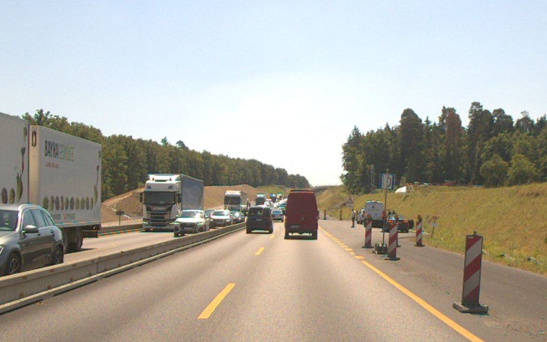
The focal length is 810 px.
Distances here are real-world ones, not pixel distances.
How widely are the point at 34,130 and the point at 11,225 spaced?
23.6 ft

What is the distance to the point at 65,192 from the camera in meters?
28.5

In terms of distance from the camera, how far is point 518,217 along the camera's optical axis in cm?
4248

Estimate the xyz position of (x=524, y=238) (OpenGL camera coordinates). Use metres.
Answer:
(11.51, -2.96, -36.44)

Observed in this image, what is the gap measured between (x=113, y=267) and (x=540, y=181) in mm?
39076

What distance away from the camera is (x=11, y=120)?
23.4 metres

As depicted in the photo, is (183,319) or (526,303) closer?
(183,319)

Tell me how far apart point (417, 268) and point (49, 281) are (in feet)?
39.0

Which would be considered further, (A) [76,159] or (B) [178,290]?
(A) [76,159]

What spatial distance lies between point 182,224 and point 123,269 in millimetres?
27758

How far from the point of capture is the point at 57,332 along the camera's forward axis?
10.5 m

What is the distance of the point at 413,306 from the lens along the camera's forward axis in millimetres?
13533

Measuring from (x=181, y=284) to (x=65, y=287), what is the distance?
2.74m

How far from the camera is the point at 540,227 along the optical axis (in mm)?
36368

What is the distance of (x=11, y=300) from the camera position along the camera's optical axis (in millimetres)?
12590

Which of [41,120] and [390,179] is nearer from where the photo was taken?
[41,120]

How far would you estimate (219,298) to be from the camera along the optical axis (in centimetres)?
1465

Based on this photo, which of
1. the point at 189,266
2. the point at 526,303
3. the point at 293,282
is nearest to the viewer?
the point at 526,303

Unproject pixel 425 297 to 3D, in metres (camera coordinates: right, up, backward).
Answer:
(2.85, -2.26, -14.92)

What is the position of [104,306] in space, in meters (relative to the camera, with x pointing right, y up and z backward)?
(-2.75, -2.11, -13.25)

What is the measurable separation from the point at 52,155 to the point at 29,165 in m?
2.24

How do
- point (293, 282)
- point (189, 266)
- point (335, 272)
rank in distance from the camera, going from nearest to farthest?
point (293, 282), point (335, 272), point (189, 266)

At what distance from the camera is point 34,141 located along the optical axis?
25.4 m
